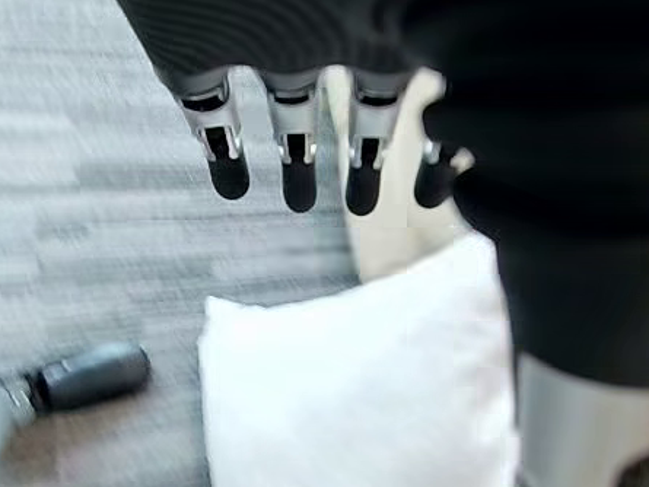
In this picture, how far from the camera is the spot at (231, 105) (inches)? Approximately 5.7 in
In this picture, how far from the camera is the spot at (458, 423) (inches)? Approximately 9.6 in
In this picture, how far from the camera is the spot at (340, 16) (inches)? Approximately 2.9 in
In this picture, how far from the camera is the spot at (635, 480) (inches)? Approximately 2.6 in
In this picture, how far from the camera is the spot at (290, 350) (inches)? Approximately 15.3 in
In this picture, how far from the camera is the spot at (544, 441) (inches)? Approximately 2.8 in
